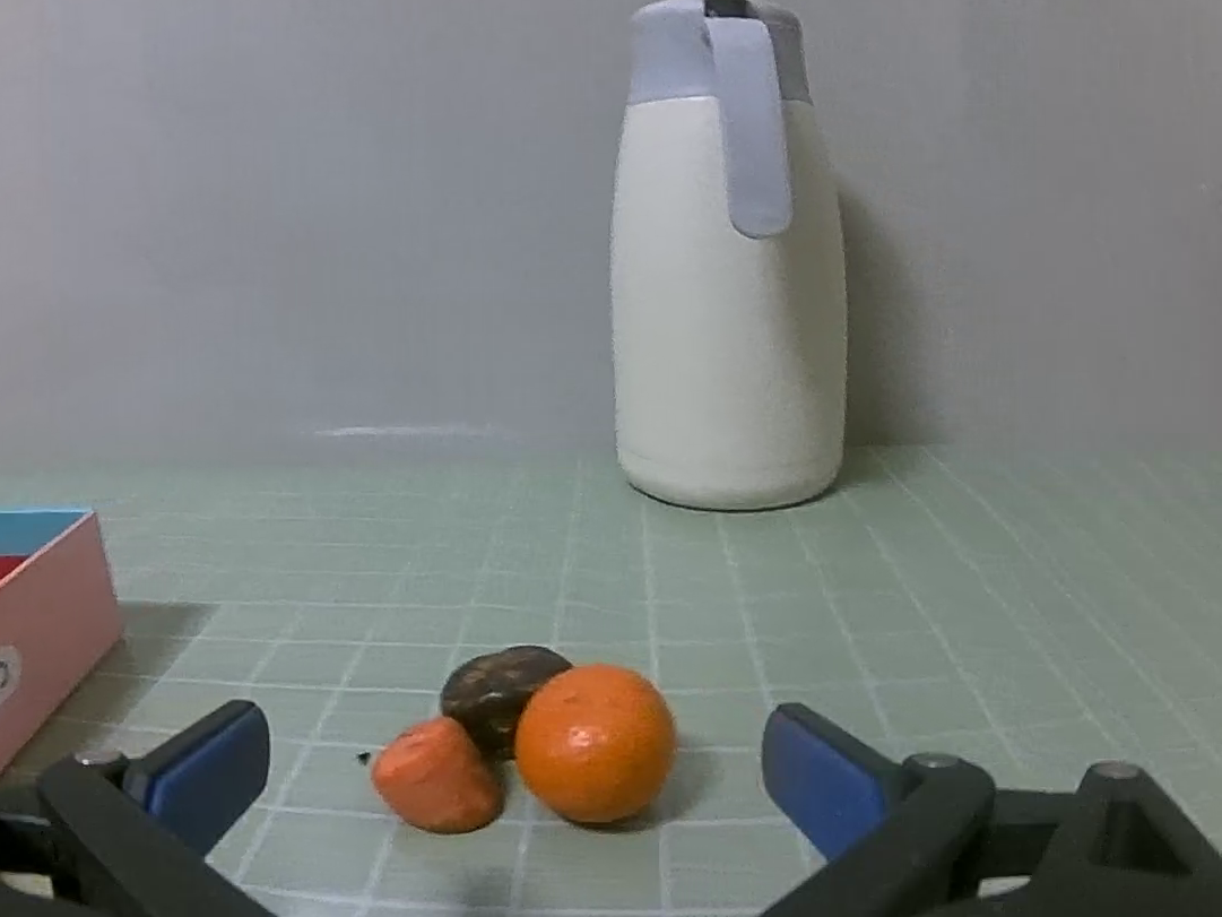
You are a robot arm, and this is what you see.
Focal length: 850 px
If the photo is rotated 180 degrees, on which side of the dark brown fruit at pixel 485,692 does the grey lid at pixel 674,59 appear, left or right?
Answer: left
From the camera's view, which side of the dark brown fruit at pixel 485,692 faces away from the grey lid, right or left, so a sideways reach there won't hit the grey lid?
Answer: left
If the orange at pixel 598,737 were perfectly sharp in this shot, would any blur on the grey lid come from it being behind the focus or in front of the focus?
Answer: behind the focus
If the image were displayed upside down on a monitor, which of the orange at pixel 598,737 or the grey lid would a viewer see further down the screen?
Answer: the grey lid
